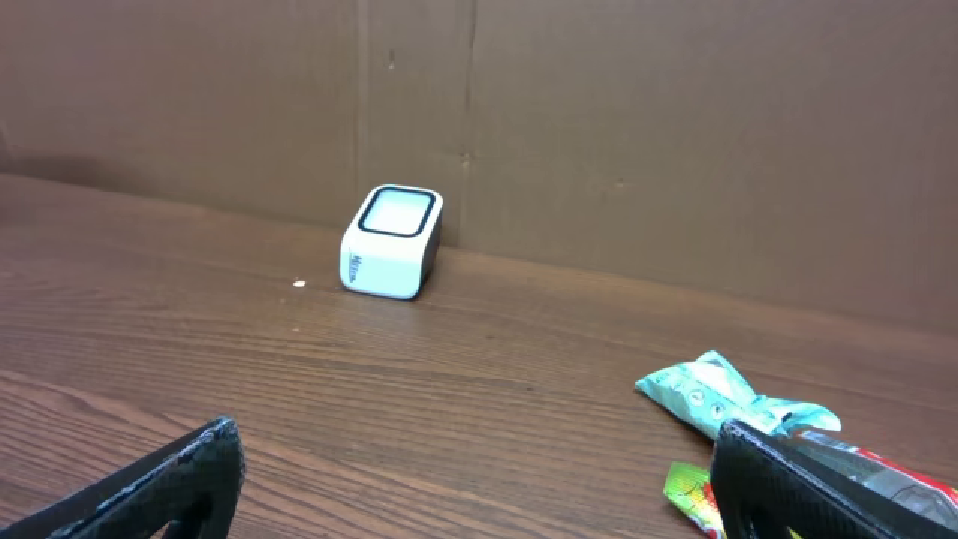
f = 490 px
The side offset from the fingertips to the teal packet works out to 16.6 centimetres right.
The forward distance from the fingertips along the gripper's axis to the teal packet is 22.0 centimetres.
